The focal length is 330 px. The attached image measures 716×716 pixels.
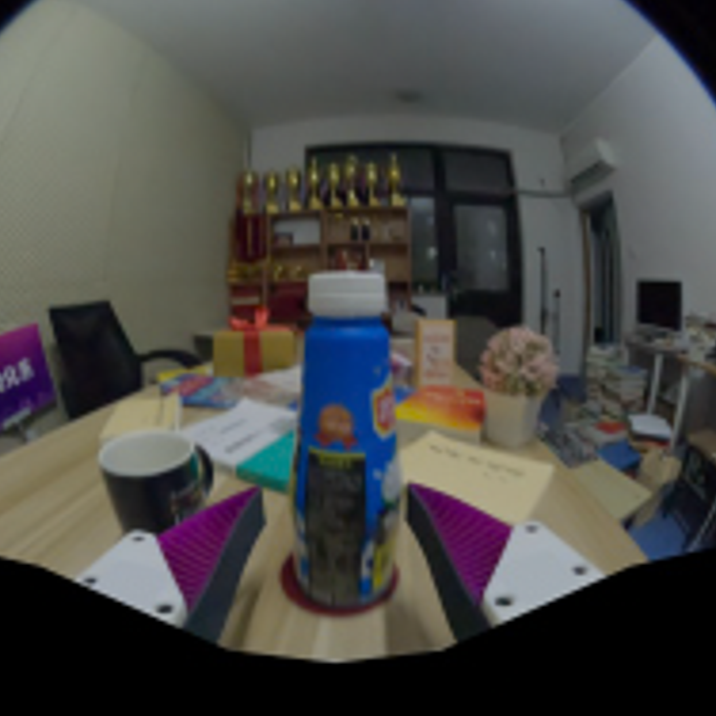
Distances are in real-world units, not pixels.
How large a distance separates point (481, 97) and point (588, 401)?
310.2cm

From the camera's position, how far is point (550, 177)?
3111mm

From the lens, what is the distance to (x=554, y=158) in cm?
304.9

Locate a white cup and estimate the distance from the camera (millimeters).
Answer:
(508, 420), 413 millimeters

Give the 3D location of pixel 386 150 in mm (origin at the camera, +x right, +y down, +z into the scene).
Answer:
(353, -2318, 3192)

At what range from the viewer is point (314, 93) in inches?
100.20

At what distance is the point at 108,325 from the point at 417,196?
3.186 meters

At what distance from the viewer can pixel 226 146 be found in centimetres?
276.0

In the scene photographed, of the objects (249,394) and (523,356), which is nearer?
(523,356)

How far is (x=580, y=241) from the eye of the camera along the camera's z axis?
3251mm

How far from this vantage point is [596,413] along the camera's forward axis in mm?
1671

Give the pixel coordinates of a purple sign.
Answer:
(1,386)

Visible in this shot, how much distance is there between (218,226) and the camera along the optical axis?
290.2 cm

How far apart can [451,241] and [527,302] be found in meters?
1.120

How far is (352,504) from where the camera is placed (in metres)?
0.154

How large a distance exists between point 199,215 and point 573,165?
415.9cm

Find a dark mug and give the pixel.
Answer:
[154, 474]

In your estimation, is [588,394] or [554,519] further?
[588,394]

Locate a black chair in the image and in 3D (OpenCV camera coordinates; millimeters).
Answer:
[93, 348], at (-1264, -49, 1220)

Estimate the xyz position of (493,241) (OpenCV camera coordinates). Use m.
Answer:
(1.530, -1.295, 3.358)

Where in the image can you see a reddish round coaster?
[295,584]

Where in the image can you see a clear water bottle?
(348,451)

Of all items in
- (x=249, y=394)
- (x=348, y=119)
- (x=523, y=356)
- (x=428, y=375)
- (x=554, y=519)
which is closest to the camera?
(x=554, y=519)
